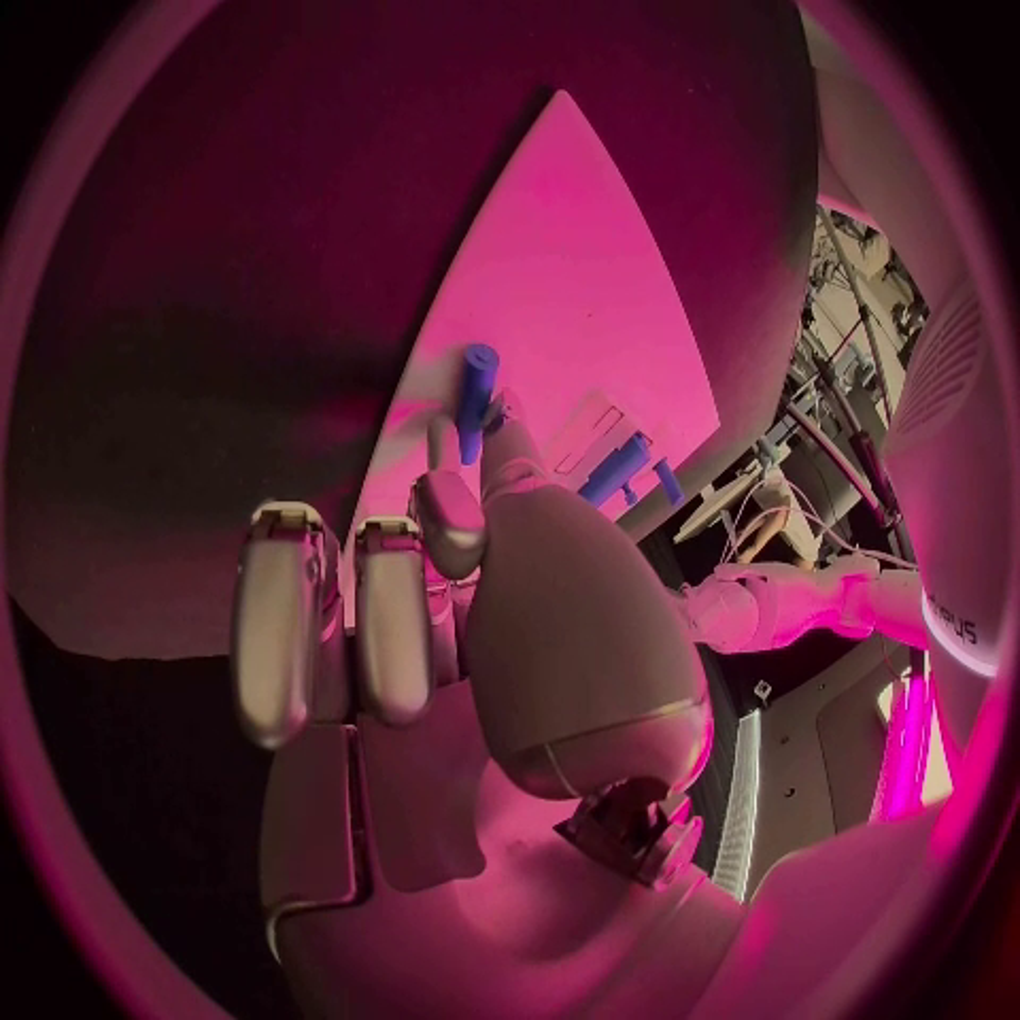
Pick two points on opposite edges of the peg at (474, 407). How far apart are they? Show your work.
Real size ≈ 5.1 cm
Opposite edges: (467, 464), (483, 344)
Size in pixels = √((483 - 467)² + (464 - 344)²) = 121 px
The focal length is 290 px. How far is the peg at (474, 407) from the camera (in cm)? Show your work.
Depth = focal length × real size / size in pixels = 290 × 5.1 / 121 = 12.2 cm
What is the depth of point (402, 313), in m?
0.089
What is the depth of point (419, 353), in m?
0.100
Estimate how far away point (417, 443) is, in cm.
13.5
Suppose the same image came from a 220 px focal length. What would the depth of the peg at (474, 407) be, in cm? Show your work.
Depth = focal length × real size / size in pixels = 220 × 5.1 / 121 = 9.3 cm
